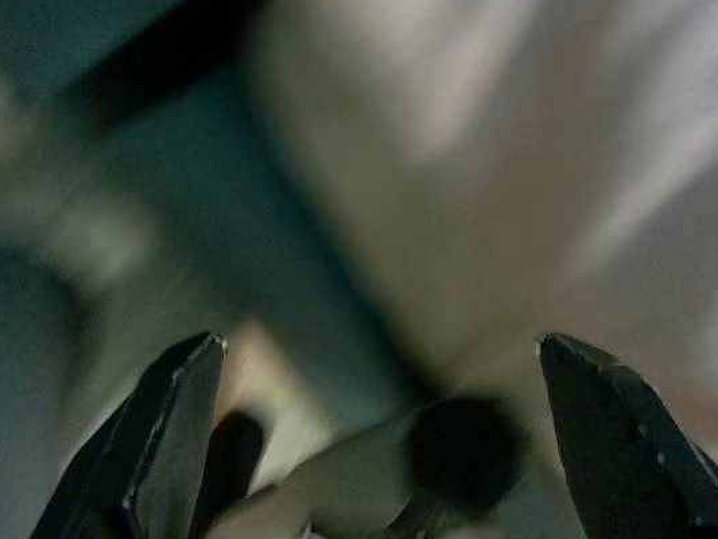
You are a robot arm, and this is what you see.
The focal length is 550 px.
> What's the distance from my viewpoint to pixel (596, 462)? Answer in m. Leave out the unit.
0.089
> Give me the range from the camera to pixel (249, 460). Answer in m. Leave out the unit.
0.602
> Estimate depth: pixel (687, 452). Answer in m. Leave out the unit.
0.076
